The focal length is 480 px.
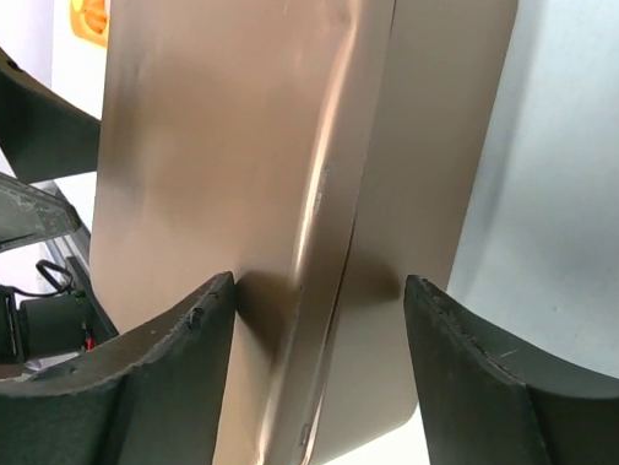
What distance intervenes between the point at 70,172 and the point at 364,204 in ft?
0.72

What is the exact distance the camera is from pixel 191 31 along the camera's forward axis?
0.16m

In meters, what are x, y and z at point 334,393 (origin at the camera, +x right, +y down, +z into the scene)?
(0.007, 0.047, 0.140)

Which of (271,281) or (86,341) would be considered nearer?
(271,281)

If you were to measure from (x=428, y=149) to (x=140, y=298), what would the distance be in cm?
13.8

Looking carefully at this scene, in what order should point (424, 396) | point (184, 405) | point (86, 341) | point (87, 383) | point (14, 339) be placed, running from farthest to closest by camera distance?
point (86, 341) → point (14, 339) → point (424, 396) → point (184, 405) → point (87, 383)

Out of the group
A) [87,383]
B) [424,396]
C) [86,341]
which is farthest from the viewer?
[86,341]

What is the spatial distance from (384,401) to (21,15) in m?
0.72

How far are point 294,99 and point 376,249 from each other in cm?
4.5

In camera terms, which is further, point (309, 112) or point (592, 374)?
point (309, 112)

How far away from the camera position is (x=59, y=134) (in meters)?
0.27

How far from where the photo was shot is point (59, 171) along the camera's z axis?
0.28m

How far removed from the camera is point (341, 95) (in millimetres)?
111

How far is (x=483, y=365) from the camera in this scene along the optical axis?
0.08 meters

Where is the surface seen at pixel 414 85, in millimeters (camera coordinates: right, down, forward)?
(27, -38, 121)

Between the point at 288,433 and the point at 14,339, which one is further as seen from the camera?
the point at 14,339

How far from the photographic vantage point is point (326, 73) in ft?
0.36

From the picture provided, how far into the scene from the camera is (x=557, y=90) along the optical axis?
5.09 inches

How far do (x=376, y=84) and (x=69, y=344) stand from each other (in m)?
0.48

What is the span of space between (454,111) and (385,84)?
29 millimetres

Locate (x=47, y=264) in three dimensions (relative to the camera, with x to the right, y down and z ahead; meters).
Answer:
(-0.293, 0.036, 0.543)

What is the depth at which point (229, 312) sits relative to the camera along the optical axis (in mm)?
136

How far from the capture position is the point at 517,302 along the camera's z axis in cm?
14.3
